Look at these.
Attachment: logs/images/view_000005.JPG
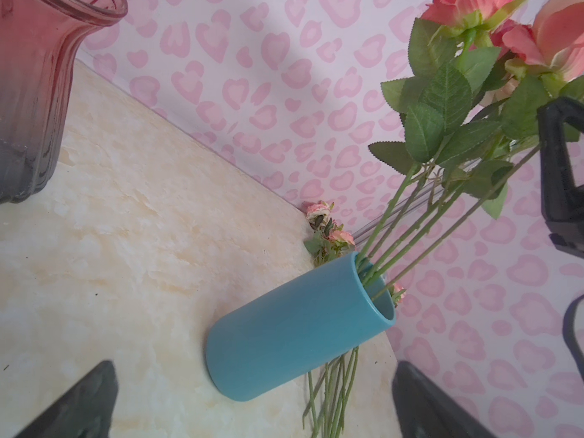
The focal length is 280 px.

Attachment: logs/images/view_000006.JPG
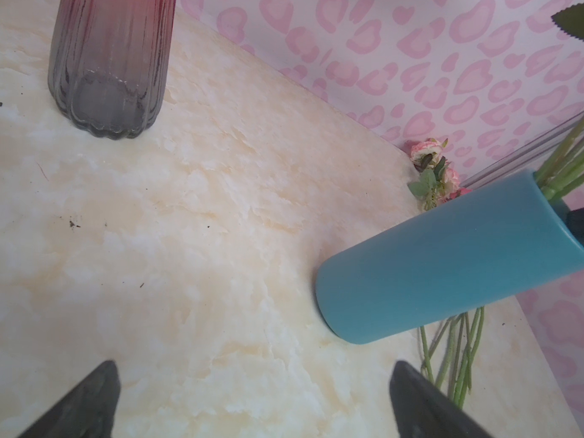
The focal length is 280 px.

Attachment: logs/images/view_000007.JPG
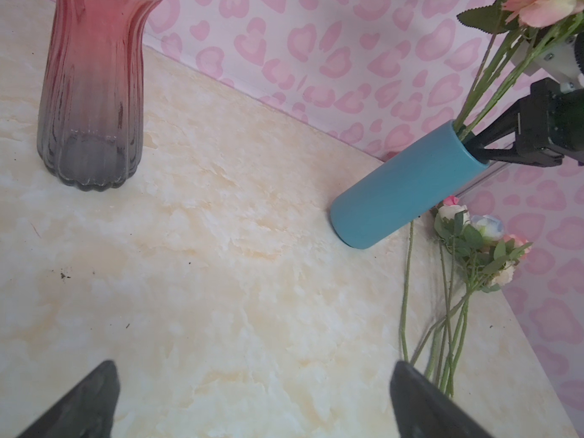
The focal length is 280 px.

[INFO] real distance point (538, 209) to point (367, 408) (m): 0.707
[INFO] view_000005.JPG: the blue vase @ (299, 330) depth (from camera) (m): 0.285
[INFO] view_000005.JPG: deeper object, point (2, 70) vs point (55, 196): point (55, 196)
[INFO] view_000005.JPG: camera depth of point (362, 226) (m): 1.035
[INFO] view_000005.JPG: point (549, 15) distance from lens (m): 0.275
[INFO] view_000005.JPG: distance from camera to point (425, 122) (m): 0.271
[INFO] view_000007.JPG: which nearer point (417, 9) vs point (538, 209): point (417, 9)
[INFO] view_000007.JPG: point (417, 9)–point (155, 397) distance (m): 0.689
